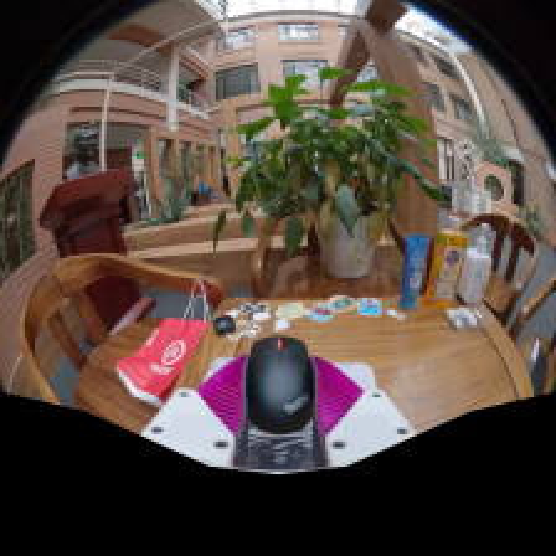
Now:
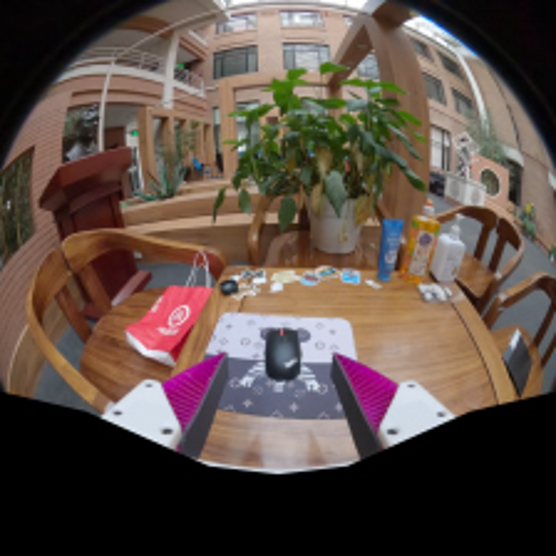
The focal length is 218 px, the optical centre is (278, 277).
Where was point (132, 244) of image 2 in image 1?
[128, 271]
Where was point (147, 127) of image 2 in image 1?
[152, 150]
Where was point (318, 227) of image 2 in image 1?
[329, 249]
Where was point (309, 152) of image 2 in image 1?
[314, 167]
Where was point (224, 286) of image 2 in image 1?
[219, 324]
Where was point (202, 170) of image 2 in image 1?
[209, 194]
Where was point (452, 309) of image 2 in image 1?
[484, 334]
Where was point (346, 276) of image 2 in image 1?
[364, 307]
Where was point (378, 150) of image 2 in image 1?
[389, 159]
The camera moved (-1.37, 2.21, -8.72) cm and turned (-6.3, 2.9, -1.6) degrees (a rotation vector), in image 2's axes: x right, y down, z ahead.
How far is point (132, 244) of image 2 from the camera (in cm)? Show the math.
Same point in image 1: (128, 271)
Lens distortion: too large to triangulate
Depth by eye ~ 72.6 cm
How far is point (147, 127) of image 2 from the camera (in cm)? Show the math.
Same point in image 1: (152, 150)
Lens distortion: too large to triangulate
Depth by eye ~ 359.4 cm
